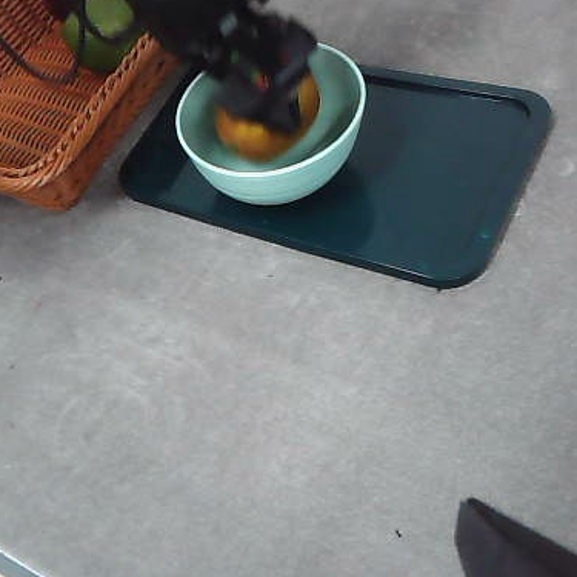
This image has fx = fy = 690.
Relative to the plate at (420, 180), is steering to the left a move away from or toward it?
=> Away from.
Suppose you stand behind the camera facing the same way. Which shoulder, left or right, is the plate at (420, 180) farther from?
=> Left.
